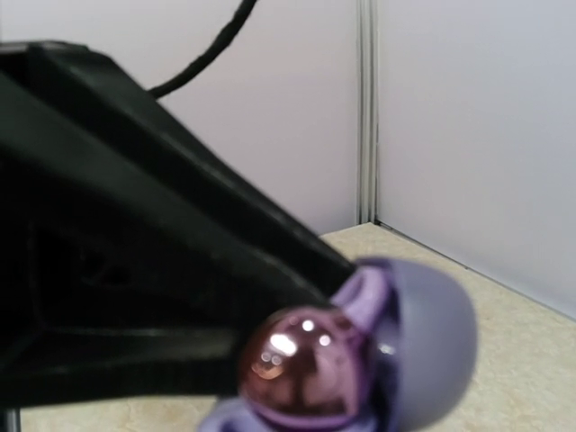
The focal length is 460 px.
<question>What depth would a depth sensor at the camera report for pixel x=391, y=97? Tell me briefly.</question>
<answer>Somewhere near 35.3in.</answer>
<question>What's the distance to pixel x=93, y=84 from the camera position? Tell me briefly.</question>
<answer>Somewhere near 3.1in.</answer>
<question>What is the Euclidean distance between pixel x=77, y=286 and pixel x=391, y=97? Tell me briefly.</question>
<answer>Roughly 34.6in.</answer>
